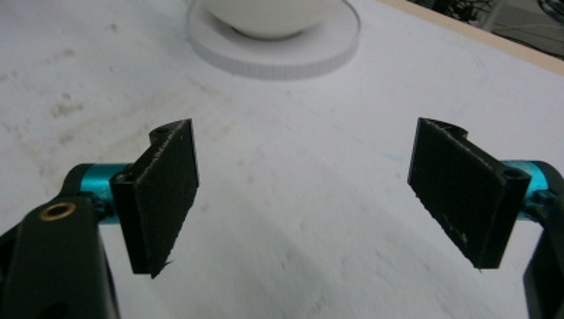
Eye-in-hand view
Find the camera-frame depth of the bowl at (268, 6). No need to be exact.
approximately 22 centimeters
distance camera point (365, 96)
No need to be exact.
approximately 25 centimeters
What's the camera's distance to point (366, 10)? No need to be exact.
approximately 34 centimeters
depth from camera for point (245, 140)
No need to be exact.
approximately 21 centimeters
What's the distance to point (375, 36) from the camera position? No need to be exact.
approximately 30 centimeters
